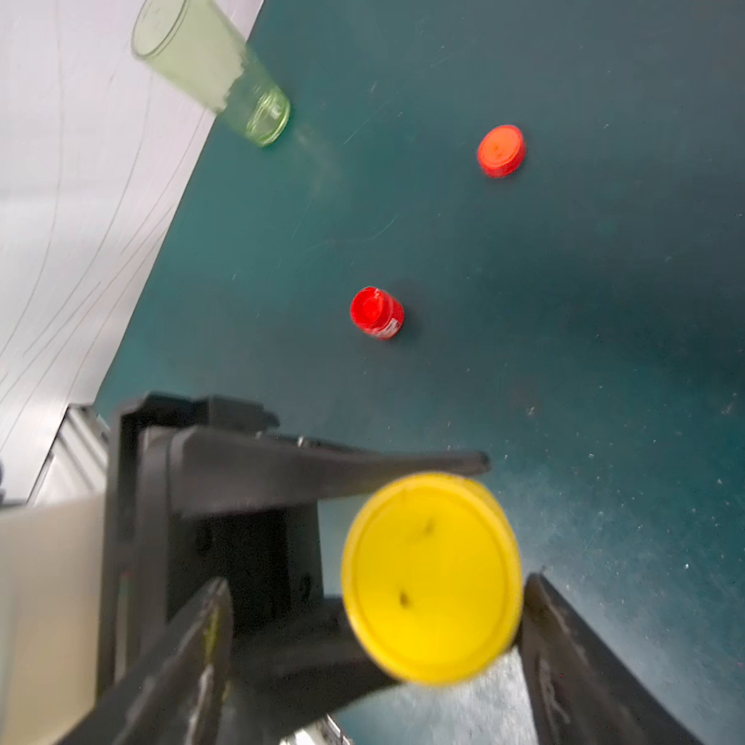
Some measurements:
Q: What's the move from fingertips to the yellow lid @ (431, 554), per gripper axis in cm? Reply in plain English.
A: I'd say 1.2 cm to the right, 2.2 cm up and 0.6 cm back.
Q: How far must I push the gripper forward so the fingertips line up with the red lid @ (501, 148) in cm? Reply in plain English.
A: The red lid @ (501, 148): 29.4 cm.
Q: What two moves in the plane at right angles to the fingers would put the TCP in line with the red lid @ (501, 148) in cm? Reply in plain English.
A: 10.2 cm to the right and 8.2 cm up, then it's aligned.
